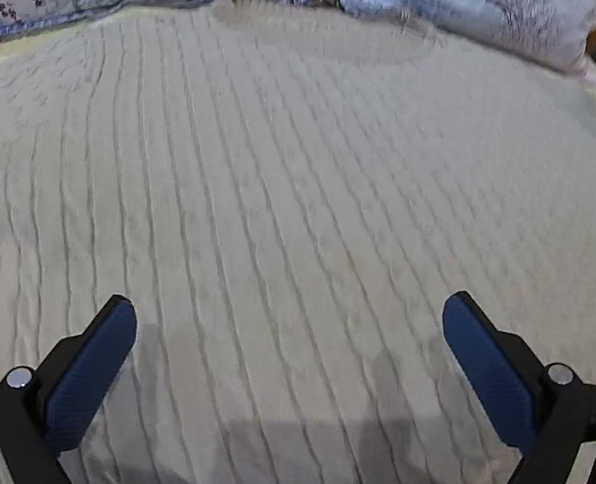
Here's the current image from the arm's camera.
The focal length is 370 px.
<question>Which of pixel (104, 226) and pixel (208, 383) is the camera farther from?</question>
<answer>pixel (104, 226)</answer>
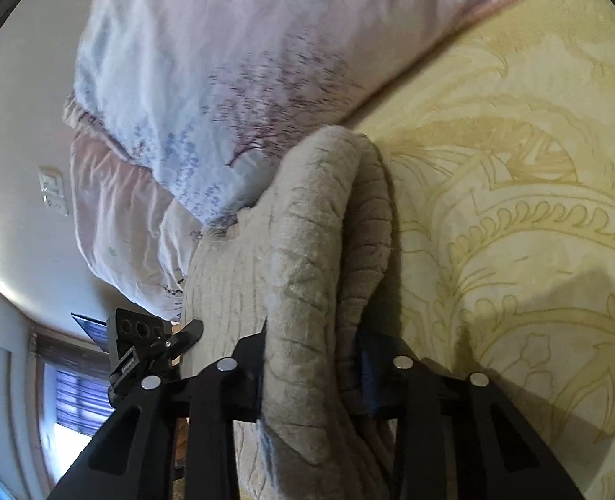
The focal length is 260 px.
<question>Which of pixel (449, 402) and pixel (205, 321) is the camera farther from?</question>
<answer>pixel (205, 321)</answer>
